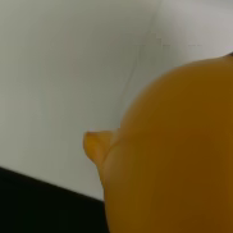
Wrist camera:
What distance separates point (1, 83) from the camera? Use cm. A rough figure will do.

27 cm

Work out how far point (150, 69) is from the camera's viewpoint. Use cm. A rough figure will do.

25 cm

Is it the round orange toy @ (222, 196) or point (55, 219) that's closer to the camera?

The round orange toy @ (222, 196)

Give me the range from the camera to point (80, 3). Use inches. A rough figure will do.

11 in

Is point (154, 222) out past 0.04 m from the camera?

Yes

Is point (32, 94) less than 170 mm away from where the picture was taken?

No

